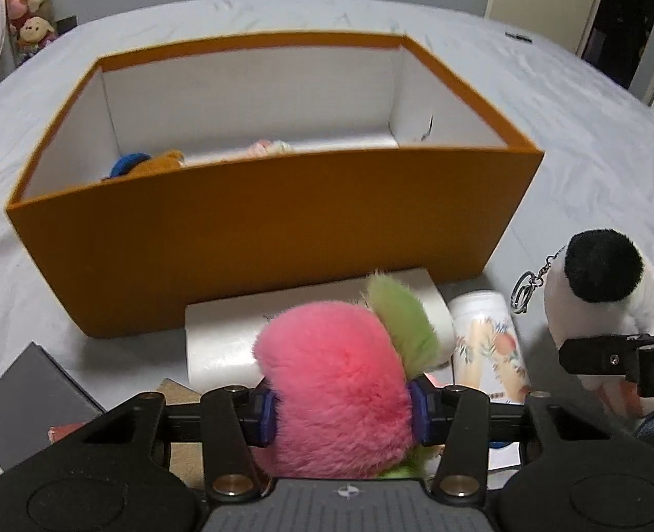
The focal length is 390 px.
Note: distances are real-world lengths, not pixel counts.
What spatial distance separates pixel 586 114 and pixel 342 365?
2.368ft

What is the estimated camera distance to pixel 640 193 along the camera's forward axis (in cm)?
39.4

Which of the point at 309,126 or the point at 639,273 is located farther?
the point at 309,126

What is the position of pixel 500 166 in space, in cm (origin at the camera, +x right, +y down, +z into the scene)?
(9.4, -5.5, 19.1)

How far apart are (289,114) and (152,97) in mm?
133

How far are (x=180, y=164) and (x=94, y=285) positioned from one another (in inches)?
3.98

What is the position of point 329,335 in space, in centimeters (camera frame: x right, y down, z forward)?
(0.1, 2.2, 12.3)

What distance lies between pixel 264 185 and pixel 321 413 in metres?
0.10

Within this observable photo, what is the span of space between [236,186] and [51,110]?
48.0 cm

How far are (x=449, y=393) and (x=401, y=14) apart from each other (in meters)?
1.06

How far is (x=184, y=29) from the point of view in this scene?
668 millimetres

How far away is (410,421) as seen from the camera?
11.1cm

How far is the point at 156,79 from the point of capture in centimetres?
28.7

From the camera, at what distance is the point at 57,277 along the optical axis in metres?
0.17

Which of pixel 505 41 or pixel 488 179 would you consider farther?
pixel 505 41

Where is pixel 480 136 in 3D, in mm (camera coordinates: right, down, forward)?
(104, -90, 240)

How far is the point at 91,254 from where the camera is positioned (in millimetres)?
165

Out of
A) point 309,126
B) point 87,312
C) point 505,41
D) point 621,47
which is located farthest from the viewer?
point 621,47

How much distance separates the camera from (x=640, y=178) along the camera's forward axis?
42.3cm

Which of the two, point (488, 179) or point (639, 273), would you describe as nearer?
point (639, 273)

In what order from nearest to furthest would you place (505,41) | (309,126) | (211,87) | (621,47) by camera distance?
1. (211,87)
2. (309,126)
3. (505,41)
4. (621,47)

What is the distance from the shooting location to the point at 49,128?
17.6 centimetres

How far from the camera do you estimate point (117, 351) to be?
0.690 ft
